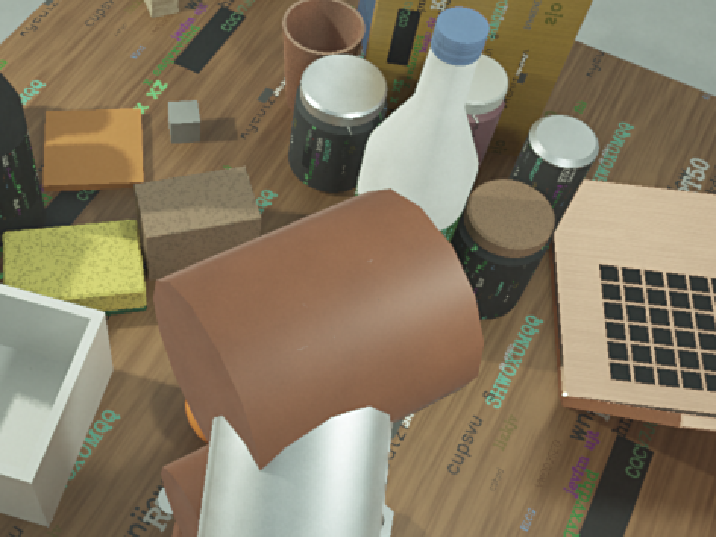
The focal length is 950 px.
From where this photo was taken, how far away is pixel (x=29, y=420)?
It's 27.4 inches away.
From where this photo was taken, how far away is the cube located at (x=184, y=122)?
It's 33.5 inches away.
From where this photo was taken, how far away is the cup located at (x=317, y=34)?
It's 35.2 inches away.
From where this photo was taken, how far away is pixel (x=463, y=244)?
It's 29.5 inches away.
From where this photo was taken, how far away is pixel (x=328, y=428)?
It's 13.8 inches away.
